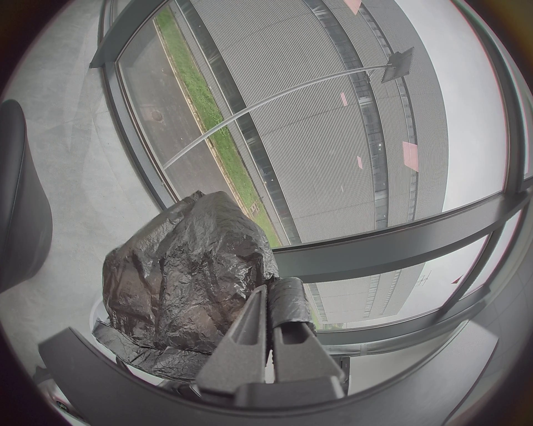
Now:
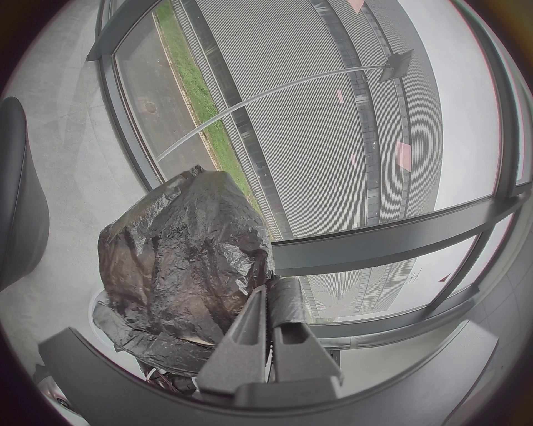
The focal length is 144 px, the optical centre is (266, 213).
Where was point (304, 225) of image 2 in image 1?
[312, 230]
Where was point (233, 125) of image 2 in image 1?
[239, 131]
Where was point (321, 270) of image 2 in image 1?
[330, 276]
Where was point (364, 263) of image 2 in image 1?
[374, 268]
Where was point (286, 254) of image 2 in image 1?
[295, 260]
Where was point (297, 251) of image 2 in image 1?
[306, 256]
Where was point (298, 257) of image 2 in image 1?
[307, 263]
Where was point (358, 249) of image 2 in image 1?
[368, 253]
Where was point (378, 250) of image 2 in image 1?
[388, 254]
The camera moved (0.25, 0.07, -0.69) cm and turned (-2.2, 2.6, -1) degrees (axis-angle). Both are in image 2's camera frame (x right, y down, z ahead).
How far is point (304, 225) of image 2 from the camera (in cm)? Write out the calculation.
Same point in image 1: (312, 230)
Lens distortion: small
With the camera's turn undone = (312, 230) rotated by (2.2, -2.6, 1) degrees = (304, 225)
Parallax in x = 304 - 304 = 0 px, too small to triangulate
Depth ~ 110.3 cm
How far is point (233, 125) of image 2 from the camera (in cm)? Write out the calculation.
Same point in image 1: (239, 131)
Lens distortion: too large to triangulate
Depth ~ 78.8 cm
